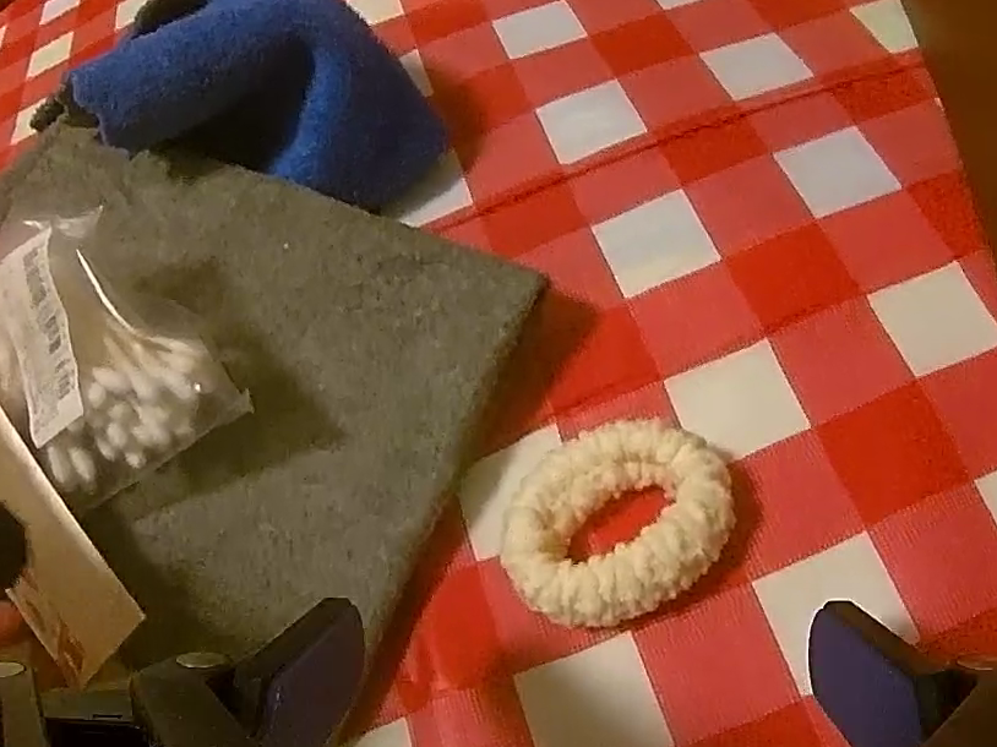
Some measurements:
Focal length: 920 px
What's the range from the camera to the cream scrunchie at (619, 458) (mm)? Approximately 195 mm
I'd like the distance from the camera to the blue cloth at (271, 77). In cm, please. Approximately 22.5 cm
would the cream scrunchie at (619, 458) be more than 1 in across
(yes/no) Yes
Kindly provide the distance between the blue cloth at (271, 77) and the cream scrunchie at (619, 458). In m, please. Approximately 0.138 m
